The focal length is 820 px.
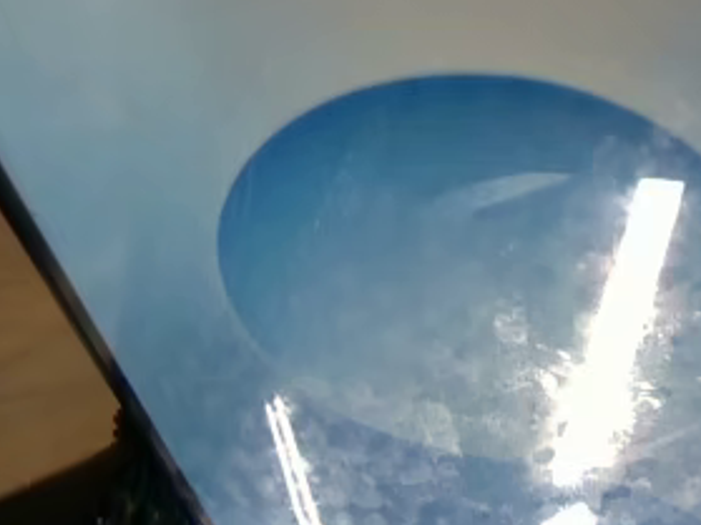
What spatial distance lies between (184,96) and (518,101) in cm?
2.7

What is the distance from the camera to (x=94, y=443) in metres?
0.416

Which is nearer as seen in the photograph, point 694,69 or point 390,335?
point 694,69

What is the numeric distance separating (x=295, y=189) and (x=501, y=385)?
28mm

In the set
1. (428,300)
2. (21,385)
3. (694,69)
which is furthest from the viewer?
(21,385)

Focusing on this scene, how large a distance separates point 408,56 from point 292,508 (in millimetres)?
58

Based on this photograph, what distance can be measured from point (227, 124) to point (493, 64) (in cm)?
2.3

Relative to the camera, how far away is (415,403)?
85 millimetres

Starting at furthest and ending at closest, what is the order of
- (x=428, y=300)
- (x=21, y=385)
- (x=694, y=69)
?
(x=21, y=385) > (x=428, y=300) > (x=694, y=69)

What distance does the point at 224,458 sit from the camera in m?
0.095

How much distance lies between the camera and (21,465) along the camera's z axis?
0.375 metres

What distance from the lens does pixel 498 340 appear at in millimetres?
78

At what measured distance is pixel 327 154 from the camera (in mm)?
70

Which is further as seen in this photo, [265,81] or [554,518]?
[554,518]

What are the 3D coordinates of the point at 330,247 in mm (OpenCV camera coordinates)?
(-2, -1, 76)

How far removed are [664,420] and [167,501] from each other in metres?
0.054

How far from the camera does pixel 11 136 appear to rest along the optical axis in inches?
2.92

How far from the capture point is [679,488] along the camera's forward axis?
8.5 cm

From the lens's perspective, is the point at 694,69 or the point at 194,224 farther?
the point at 194,224

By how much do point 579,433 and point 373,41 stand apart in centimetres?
4.5

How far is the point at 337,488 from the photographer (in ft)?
0.313

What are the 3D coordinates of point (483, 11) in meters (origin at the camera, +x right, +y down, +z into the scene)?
(0.010, -0.019, 0.060)

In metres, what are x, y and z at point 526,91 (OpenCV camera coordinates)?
(0.014, -0.013, 0.062)
